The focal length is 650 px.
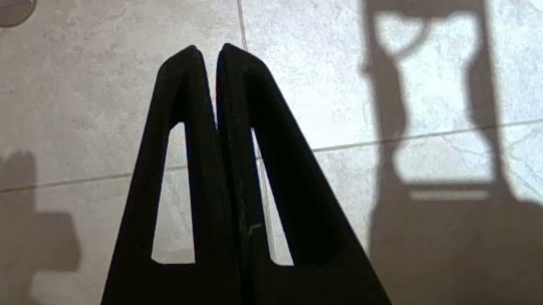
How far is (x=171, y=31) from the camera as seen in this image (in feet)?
2.03

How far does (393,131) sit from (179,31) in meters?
0.23

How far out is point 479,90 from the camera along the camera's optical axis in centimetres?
67.7

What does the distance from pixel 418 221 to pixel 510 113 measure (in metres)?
0.14

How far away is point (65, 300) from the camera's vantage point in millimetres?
603

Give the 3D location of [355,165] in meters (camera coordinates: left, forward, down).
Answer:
(-0.077, 0.654, 0.011)

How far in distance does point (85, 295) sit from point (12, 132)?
0.17 meters

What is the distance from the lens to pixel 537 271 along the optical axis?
2.257ft

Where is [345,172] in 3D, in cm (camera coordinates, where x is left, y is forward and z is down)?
(-6.7, 65.3, 1.8)

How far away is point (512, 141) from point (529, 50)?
0.09 m

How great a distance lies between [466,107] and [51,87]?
0.40 meters

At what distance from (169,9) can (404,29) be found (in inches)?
9.09

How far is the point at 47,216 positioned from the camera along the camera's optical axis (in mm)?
599

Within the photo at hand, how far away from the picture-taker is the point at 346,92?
0.65m

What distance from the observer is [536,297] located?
2.257 feet

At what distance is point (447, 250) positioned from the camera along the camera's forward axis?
671 millimetres

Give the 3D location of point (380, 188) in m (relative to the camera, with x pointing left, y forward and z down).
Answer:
(-0.100, 0.659, 0.033)

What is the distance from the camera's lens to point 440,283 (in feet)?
2.20
